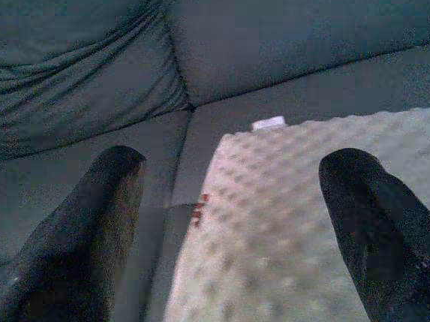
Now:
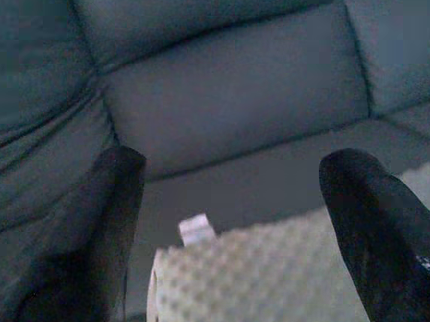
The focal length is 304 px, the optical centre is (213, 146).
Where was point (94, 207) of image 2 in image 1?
on the gripper
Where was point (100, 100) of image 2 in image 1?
[161, 20]
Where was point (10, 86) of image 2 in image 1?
[79, 3]
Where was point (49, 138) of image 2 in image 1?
[114, 56]
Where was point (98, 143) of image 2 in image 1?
[159, 63]
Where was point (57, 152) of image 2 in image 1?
[121, 71]
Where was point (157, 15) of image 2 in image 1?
out of view
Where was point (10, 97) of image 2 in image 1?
[79, 14]
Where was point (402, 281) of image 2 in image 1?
on the gripper
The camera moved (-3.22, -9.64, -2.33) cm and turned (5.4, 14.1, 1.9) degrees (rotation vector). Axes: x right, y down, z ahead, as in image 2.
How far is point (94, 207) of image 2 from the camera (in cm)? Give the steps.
Match in image 1: it moves with the camera, so can't triangulate
Depth ≈ 6.6 cm
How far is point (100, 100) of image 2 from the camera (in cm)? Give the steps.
Match in image 1: (161, 20)
Lens distortion: small
With the camera's turn undone = (161, 20) rotated by (-5.4, -14.1, -1.9) degrees = (78, 47)
Shift in y = 47 - 100 = -53 px
Pixels from centre = 47 - 146 = -99 px
Depth = (focal length * move down - pixels from centre * move ahead) / shift = (304 * (-9.64) - (-99) * (-2.33)) / (-53) = (-2930.56 - 230.67) / (-53) = -3161.23 / (-53) = 59.6 cm
